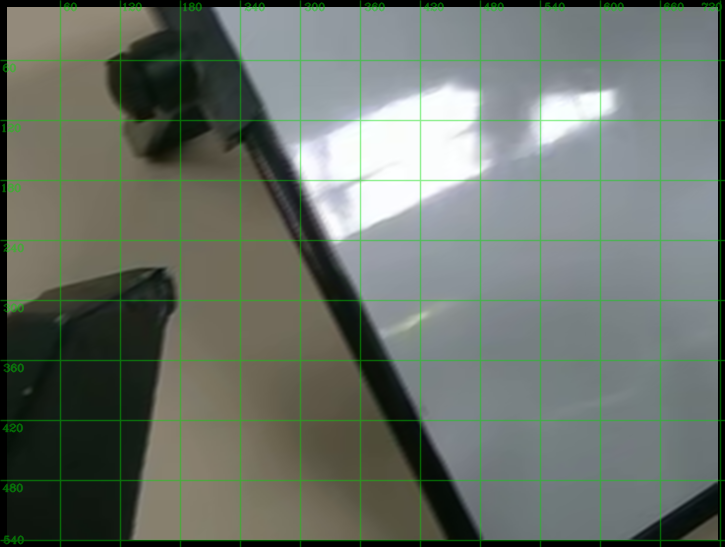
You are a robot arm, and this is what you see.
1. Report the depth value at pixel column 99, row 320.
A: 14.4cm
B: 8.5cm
B
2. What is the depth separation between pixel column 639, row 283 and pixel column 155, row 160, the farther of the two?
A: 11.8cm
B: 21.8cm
A
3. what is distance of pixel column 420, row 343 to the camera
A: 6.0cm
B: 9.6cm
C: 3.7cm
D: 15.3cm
D
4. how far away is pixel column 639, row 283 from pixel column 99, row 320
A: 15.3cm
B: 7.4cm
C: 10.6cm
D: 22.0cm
C
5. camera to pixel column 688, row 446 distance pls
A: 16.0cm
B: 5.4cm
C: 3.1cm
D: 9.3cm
A
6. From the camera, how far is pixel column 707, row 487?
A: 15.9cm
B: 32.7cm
A
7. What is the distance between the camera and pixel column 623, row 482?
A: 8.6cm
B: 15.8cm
B
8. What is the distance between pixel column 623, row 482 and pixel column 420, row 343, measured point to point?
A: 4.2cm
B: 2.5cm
A
